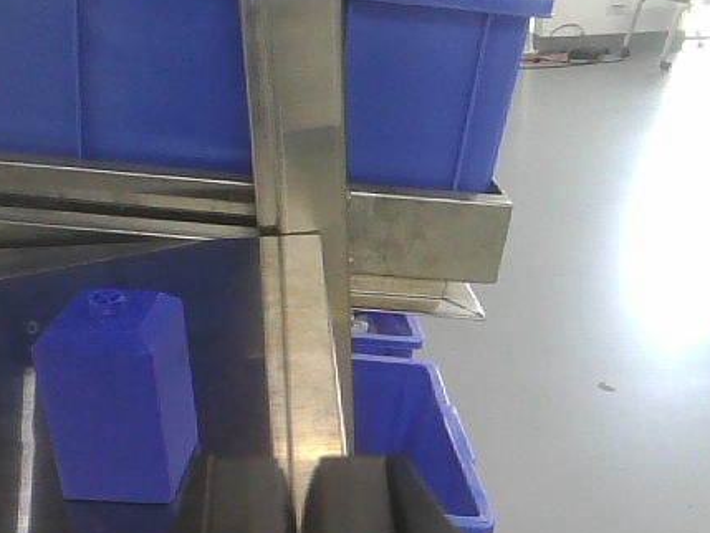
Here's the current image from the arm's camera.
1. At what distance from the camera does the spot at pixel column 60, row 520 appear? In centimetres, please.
~30.1 cm.
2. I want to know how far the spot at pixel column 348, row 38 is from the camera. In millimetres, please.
~597 mm.
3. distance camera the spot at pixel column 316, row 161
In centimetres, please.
~55.8 cm.
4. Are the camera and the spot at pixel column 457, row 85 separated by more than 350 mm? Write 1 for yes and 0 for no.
1
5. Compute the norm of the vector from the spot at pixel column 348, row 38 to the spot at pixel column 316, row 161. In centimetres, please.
~10.3 cm.
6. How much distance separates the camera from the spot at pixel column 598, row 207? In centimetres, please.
~286.7 cm.
